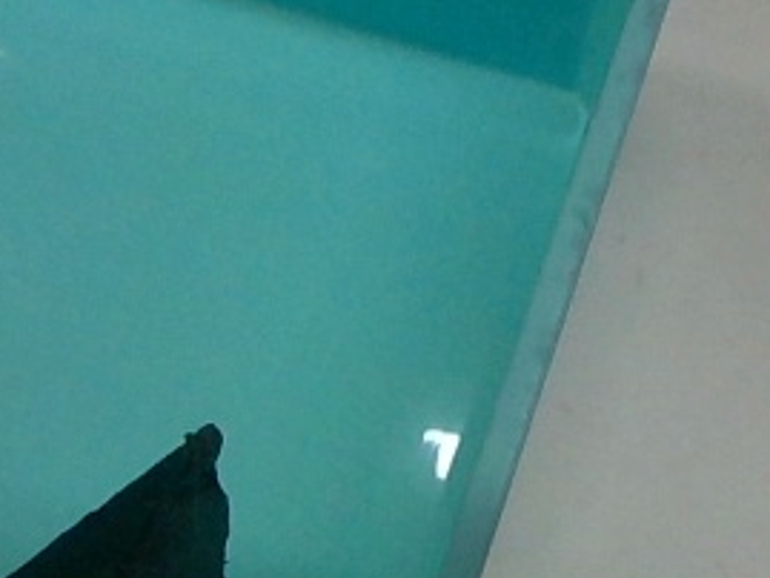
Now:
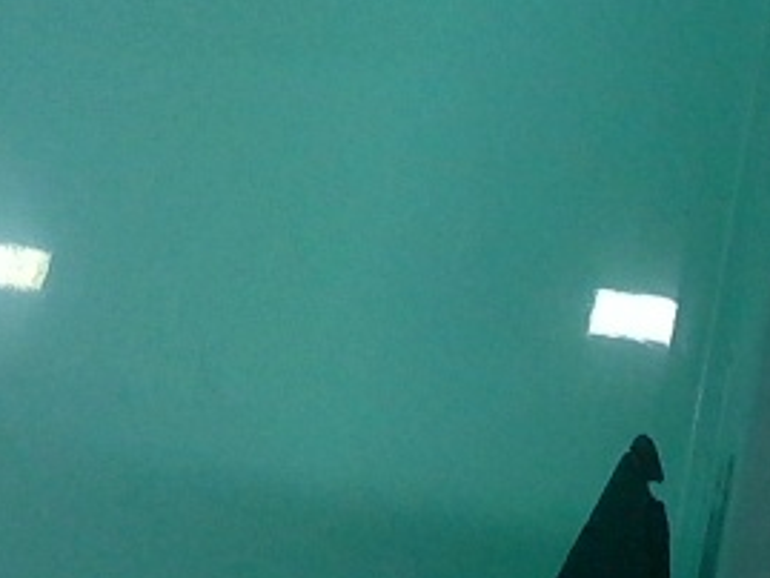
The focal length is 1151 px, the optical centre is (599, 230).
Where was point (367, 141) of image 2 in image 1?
[260, 393]
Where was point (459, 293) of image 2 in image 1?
[325, 527]
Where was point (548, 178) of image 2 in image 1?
[405, 435]
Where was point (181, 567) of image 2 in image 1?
out of view
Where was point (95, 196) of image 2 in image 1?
[27, 423]
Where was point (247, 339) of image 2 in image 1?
hidden
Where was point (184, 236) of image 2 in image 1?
[99, 463]
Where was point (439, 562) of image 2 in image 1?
out of view
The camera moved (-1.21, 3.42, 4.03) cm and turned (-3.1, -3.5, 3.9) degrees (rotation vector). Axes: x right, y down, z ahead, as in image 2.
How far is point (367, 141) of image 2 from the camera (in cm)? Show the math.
Match in image 1: (260, 393)
Lens distortion: small
Corrected for the turn = (260, 393) rotated by (3.1, 3.5, -3.9) degrees = (347, 348)
Disparity in y = 348 − 141 = 207 px
Pixels from centre = 348 − 230 = 118 px
Depth = (focal length × move down − pixels from centre × move ahead) / disparity = (1151 × 3.42 − 118 × 4.03) / 207 = (3936.42 − 475.54) / 207 = 3460.88 / 207 = 16.7 cm
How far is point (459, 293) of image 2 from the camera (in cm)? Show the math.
Match in image 1: (325, 527)
Lens distortion: small
Corrected for the turn = (325, 527) rotated by (3.1, 3.5, -3.9) degrees = (419, 473)
Disparity in y = 473 − 293 = 180 px
Pixels from centre = 473 − 230 = 243 px
Depth = (focal length × move down − pixels from centre × move ahead) / disparity = (1151 × 3.42 − 243 × 4.03) / 180 = (3936.42 − 979.29) / 180 = 2957.13 / 180 = 16.4 cm
